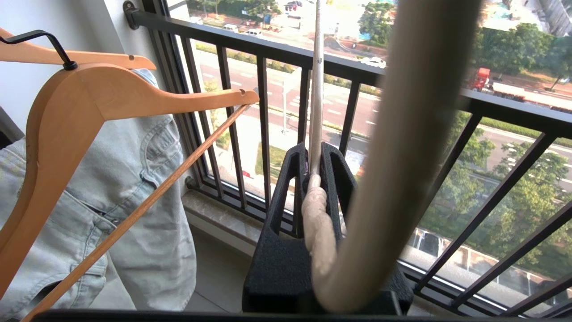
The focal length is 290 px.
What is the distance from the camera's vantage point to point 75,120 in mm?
232

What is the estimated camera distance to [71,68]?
0.717 ft

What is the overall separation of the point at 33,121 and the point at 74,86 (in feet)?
0.12

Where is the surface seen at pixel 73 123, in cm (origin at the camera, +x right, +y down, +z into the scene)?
(-17.1, -3.5, 23.1)

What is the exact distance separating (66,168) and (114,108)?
0.07 metres

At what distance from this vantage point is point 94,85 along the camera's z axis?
0.24 m

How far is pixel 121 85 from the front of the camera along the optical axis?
26.2cm

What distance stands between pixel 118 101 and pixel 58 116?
0.06 m

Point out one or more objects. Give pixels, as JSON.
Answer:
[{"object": "thin cream wire hanger", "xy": [315, 112]}]

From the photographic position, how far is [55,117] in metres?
0.21

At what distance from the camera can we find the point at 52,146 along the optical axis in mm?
220

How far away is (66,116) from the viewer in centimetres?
22.4

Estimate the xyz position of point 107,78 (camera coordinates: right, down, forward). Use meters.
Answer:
(-0.153, -0.076, 0.246)

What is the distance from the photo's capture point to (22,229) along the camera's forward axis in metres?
0.22
